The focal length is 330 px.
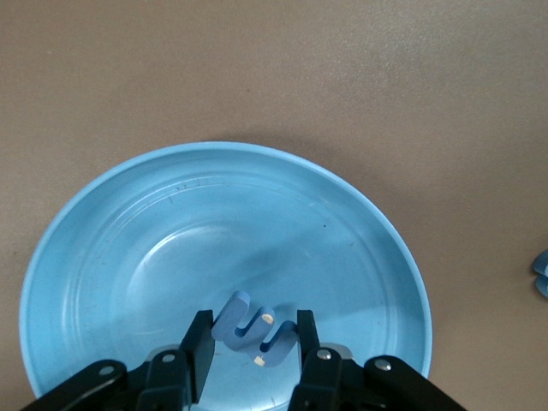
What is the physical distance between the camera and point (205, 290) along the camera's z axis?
0.175 m

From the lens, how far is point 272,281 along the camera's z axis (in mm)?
174

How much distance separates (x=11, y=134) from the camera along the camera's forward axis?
16.8 cm

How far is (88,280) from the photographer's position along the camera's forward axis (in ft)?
0.558

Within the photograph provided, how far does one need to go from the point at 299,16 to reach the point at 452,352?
19.7 centimetres

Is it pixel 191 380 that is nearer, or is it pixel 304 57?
pixel 191 380

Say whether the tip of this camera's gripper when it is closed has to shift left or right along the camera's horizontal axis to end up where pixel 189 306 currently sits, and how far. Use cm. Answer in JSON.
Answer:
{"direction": "left", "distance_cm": 3.5}

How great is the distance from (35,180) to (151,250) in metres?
0.071

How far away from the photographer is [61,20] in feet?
0.516

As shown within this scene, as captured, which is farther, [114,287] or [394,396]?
[114,287]

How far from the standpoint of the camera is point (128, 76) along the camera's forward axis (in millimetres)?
161

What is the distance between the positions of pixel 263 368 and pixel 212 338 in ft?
0.149

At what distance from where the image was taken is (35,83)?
0.534ft

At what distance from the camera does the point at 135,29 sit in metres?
0.157

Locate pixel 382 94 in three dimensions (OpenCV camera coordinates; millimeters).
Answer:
(52, -55, 161)

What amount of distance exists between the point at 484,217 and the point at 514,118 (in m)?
0.051

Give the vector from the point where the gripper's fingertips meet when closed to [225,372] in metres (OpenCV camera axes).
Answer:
(-0.017, 0.032, 0.020)

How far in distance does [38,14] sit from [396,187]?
7.62 inches

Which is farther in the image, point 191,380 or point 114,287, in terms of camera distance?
point 114,287

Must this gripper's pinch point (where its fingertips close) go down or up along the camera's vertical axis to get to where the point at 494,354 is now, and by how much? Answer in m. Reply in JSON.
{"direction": "down", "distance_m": 0.025}

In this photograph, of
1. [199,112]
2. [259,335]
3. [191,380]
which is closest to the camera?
[191,380]

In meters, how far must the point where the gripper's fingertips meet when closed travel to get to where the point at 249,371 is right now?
0.037

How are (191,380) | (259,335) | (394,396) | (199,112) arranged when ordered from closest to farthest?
(394,396), (191,380), (259,335), (199,112)

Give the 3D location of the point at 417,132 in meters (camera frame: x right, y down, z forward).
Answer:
(0.070, -0.037, 0.164)

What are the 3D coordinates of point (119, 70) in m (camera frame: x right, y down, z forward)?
(-0.077, -0.067, 0.161)

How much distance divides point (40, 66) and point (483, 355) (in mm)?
281

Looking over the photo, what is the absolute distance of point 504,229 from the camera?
17.3 centimetres
